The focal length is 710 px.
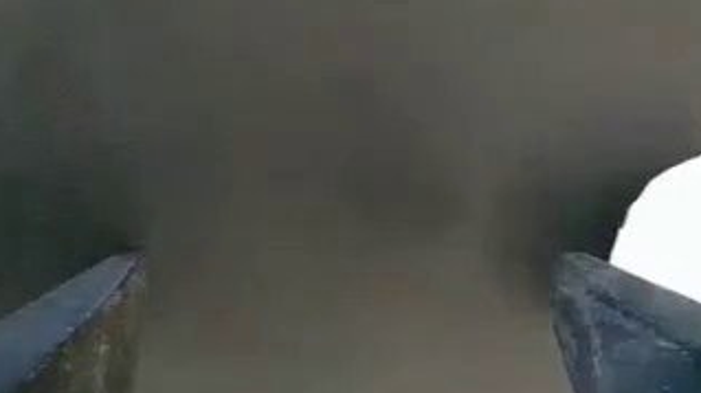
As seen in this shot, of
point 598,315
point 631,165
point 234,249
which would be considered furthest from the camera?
point 631,165

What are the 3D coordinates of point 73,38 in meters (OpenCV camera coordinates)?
(-0.041, -0.023, 0.102)

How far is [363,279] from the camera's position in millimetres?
127

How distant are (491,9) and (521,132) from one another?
0.90 inches

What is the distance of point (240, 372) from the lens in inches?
4.87

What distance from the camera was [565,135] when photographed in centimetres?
13.3

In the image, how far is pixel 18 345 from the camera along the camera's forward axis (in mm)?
73

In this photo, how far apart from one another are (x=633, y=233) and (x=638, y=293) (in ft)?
0.17

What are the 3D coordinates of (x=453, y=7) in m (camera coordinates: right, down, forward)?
(0.017, -0.032, 0.120)

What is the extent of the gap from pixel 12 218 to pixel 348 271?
0.06 m

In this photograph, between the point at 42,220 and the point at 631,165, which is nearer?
the point at 42,220

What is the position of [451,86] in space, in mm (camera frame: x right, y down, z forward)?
(17, -19, 123)

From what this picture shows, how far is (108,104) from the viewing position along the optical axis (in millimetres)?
105

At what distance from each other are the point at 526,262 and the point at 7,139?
93mm

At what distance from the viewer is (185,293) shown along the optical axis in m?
0.12

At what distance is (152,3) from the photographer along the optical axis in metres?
0.10

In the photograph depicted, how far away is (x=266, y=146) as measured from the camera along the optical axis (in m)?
0.12

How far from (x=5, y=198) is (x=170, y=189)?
0.03 meters

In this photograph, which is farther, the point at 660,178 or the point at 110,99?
the point at 660,178

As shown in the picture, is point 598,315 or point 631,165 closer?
point 598,315

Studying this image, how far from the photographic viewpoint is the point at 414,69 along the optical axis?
0.12m

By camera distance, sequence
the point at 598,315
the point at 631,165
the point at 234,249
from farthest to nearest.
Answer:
the point at 631,165 > the point at 234,249 > the point at 598,315
